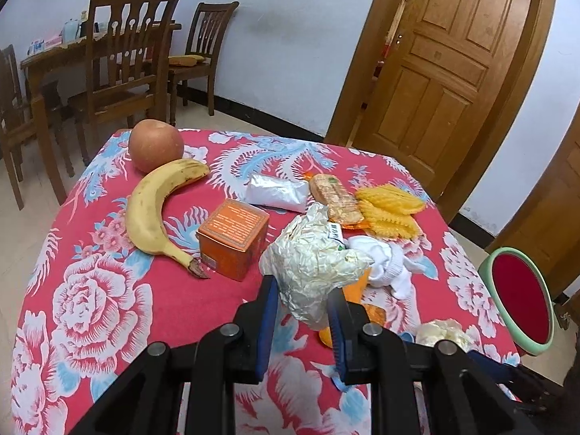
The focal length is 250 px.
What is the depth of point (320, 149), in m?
0.437
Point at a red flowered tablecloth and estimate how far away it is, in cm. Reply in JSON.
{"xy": [106, 316], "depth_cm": 14.1}
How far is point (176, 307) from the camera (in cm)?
17.2
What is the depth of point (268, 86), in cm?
150.5
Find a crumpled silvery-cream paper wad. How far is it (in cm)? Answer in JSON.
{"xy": [315, 263], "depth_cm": 10.7}
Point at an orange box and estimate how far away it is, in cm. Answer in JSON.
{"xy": [233, 239], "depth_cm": 18.3}
